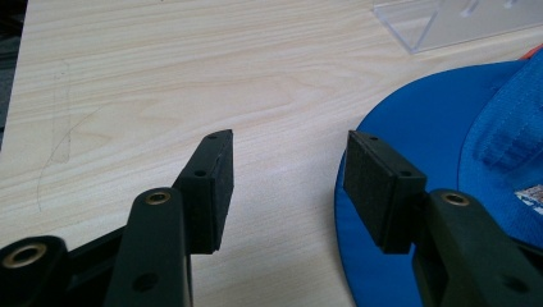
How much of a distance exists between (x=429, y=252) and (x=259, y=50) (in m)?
0.181

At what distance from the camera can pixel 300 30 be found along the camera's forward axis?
0.226 metres

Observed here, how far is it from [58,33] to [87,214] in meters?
0.160

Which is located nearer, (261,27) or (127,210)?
(127,210)

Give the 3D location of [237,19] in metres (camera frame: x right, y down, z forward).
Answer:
(-0.028, -0.112, 0.230)

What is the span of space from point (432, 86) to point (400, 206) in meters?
0.087

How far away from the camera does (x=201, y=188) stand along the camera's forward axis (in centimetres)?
7.6

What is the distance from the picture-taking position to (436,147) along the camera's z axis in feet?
0.476

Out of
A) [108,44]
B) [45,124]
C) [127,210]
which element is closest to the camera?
[127,210]

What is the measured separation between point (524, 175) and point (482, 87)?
57 millimetres

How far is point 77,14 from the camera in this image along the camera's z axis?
227mm

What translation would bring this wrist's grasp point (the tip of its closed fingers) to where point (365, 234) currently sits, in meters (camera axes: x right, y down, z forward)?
(0.035, 0.037, 0.021)

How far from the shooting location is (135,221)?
6.3cm

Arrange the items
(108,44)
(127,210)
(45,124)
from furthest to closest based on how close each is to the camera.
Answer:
(108,44)
(45,124)
(127,210)

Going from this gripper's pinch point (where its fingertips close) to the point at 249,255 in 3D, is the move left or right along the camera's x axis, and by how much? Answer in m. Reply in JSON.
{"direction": "left", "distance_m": 0.021}

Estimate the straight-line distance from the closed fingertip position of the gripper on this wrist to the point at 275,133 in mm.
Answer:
62

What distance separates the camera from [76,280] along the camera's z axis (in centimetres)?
6.1

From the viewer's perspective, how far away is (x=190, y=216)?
7.9 cm

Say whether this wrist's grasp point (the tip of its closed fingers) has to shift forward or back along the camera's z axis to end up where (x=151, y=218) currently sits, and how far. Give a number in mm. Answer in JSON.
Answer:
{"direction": "back", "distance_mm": 47}

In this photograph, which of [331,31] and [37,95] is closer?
[37,95]

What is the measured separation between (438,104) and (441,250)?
0.101 m

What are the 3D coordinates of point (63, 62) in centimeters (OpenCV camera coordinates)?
(-15.0, -6.6, 19.8)

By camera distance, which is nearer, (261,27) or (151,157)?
(151,157)

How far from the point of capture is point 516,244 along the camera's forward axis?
6.3cm

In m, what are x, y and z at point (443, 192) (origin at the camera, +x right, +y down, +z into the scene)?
(0.046, 0.010, 0.074)

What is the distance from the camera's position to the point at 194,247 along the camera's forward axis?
0.267 ft
